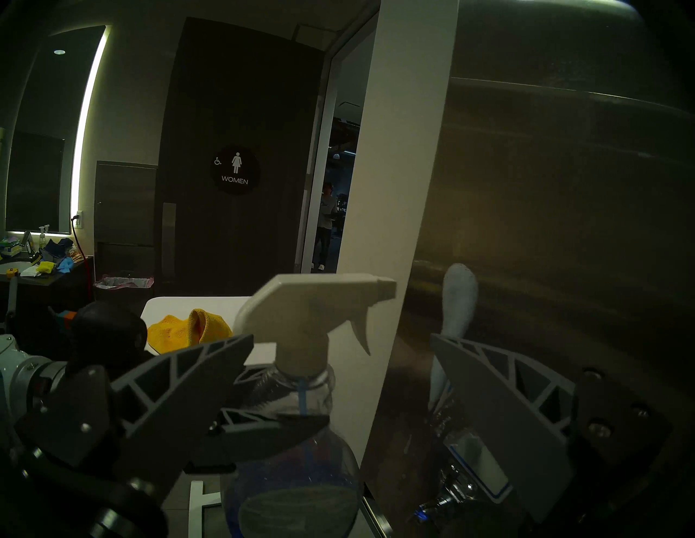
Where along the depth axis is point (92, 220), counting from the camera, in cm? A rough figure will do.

Roughly 150 cm.

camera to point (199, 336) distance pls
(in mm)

Roughly 568 mm.

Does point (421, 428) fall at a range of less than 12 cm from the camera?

No.

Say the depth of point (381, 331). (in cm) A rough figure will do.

Roughly 35 cm.

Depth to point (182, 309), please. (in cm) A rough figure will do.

Roughly 78 cm.

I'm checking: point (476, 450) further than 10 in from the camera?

No.

